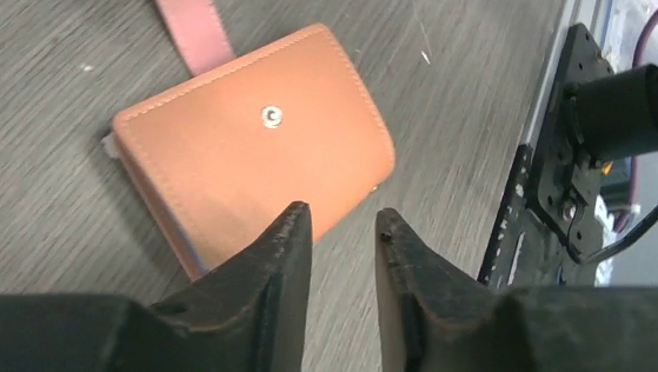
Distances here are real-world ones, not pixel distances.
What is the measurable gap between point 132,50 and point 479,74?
0.723 feet

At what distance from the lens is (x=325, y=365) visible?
0.21 m

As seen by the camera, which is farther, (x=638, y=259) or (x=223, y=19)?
(x=638, y=259)

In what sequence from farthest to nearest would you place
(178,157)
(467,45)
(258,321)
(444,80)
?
(467,45) → (444,80) → (178,157) → (258,321)

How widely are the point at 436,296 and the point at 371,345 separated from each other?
0.527 feet

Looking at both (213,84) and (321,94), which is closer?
(213,84)

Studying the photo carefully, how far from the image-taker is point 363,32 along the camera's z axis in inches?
10.34

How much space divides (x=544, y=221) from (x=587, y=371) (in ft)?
1.09

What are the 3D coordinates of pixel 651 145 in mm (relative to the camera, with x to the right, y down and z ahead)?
(218, -27, 332)

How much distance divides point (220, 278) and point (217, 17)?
0.14 m

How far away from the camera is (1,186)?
15.5cm

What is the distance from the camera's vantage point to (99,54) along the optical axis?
0.584ft

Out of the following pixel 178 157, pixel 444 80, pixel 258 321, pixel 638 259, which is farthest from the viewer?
pixel 638 259

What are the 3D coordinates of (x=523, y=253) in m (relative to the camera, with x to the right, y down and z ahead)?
(0.122, 0.042, 0.317)

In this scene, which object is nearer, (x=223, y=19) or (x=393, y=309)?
(x=393, y=309)

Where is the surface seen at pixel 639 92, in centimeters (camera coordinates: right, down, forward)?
(20.7, -6.2, 32.4)

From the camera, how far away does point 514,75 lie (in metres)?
0.35

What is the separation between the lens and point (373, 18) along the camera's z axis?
270mm

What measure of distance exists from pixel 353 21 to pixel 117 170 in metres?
0.14

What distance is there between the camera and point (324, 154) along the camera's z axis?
0.21 m

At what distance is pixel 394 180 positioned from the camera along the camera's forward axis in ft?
0.85

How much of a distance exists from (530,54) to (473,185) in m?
0.14

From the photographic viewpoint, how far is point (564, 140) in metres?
0.36
